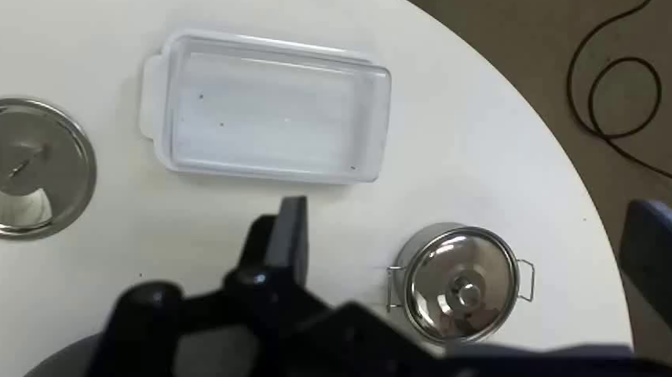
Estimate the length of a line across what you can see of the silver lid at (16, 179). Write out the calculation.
True size ≈ 9.6 cm
Edge pixels: (16, 99), (16, 238)
Size in the image = 238 - 99 = 139 px
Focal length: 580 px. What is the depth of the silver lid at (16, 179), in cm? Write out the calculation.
Depth = focal length × true size / size in the image = 580 × 9.6 / 139 = 40.1 cm
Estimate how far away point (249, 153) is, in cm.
42.5
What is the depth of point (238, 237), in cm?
44.1
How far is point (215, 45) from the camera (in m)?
0.41
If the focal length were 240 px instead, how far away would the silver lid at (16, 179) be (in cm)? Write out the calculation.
Depth = focal length × true size / size in the image = 240 × 9.6 / 139 = 16.6 cm
